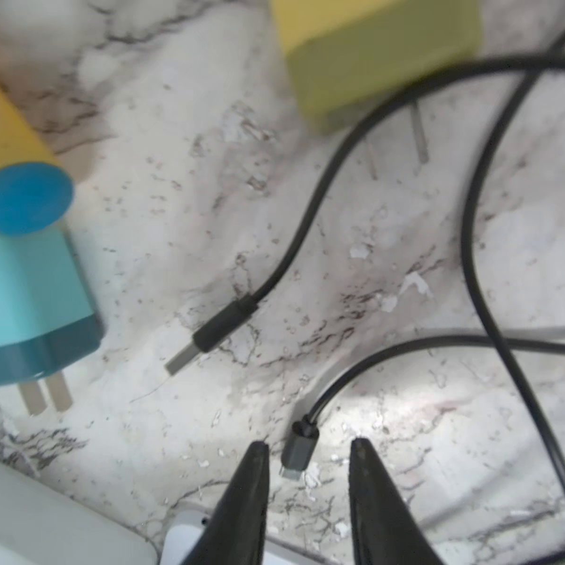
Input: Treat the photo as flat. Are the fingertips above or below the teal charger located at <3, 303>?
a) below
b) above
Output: a
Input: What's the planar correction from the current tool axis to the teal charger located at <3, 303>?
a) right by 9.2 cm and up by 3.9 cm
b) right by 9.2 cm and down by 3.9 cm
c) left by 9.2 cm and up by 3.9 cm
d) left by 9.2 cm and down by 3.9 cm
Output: c
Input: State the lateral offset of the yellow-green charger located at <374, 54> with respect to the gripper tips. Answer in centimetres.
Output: Right by 1.5 cm
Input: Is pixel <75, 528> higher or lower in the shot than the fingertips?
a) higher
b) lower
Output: b
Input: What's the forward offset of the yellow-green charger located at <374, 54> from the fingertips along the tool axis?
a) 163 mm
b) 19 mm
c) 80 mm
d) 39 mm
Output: b
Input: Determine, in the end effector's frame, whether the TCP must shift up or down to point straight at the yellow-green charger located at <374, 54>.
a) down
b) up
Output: b
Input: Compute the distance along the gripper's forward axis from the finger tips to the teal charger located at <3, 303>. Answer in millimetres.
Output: 20 mm
